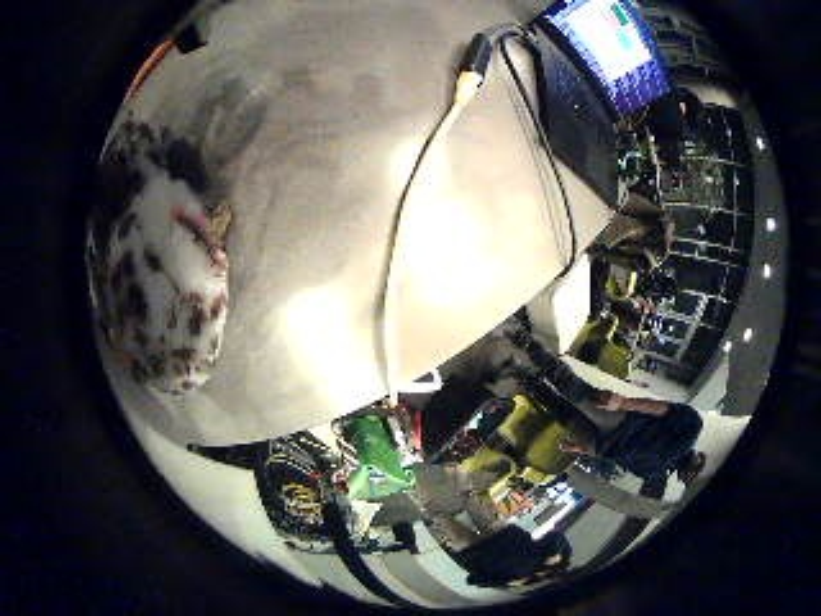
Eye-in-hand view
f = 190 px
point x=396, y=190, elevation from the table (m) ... 0.000
